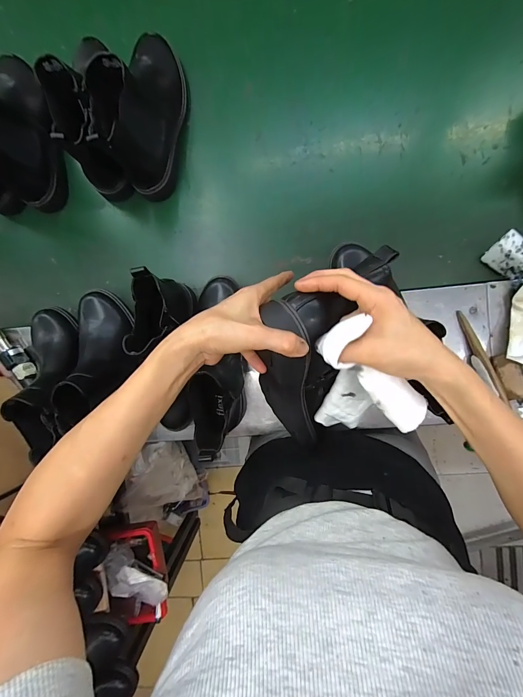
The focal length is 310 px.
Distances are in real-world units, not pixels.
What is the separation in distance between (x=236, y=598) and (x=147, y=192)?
0.60 metres

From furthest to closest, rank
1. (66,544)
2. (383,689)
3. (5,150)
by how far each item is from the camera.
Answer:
(5,150) → (66,544) → (383,689)

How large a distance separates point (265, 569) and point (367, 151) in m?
0.63

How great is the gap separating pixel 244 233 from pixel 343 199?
19.2cm

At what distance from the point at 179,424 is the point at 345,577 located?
39.8cm

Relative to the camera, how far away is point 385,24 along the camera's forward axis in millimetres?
521

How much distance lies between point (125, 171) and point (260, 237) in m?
0.25

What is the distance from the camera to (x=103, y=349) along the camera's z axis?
514 millimetres

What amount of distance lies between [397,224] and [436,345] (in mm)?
370

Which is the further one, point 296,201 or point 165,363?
point 296,201

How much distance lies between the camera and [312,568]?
0.664ft

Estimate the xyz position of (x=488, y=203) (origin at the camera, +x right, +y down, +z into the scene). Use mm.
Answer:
(397, -255, 542)

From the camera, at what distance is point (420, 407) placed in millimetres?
291

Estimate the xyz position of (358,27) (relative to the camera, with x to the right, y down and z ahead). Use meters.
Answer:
(0.163, -0.539, 0.521)

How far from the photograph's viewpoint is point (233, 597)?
18.8 cm

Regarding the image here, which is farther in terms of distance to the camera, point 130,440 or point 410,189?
point 410,189

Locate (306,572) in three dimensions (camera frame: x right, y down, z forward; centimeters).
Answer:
(2.9, 14.4, 19.9)

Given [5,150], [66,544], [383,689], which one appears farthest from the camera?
[5,150]

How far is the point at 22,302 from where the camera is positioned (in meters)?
0.59

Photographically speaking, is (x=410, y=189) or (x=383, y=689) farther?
(x=410, y=189)

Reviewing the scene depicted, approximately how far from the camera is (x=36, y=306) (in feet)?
1.93

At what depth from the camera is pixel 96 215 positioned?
613mm

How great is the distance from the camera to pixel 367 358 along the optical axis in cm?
27.3
